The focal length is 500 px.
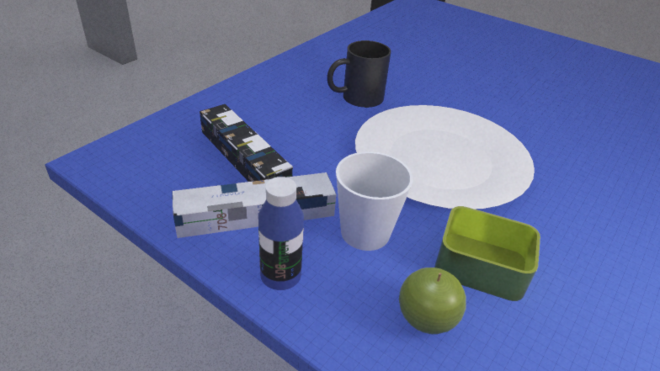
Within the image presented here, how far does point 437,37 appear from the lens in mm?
1121

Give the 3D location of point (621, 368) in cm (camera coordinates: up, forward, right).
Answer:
(-18.1, 50.4, 28.9)

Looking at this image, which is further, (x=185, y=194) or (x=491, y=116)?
(x=491, y=116)

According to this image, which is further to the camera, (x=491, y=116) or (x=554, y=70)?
(x=554, y=70)

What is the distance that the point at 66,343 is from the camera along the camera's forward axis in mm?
1159

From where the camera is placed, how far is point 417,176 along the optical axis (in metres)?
0.716

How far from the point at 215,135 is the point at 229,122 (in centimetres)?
2.9

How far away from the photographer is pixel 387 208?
0.548 meters

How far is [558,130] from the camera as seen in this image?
84.4 centimetres

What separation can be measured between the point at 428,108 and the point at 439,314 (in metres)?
0.446

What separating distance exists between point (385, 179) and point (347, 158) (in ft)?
0.193

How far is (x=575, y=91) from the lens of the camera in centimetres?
95.9

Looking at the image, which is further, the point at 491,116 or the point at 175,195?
the point at 491,116

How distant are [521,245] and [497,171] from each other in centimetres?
15.9

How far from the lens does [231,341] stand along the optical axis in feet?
3.919

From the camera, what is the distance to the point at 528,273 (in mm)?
530

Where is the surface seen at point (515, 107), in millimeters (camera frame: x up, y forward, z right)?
(139, 897, 330)

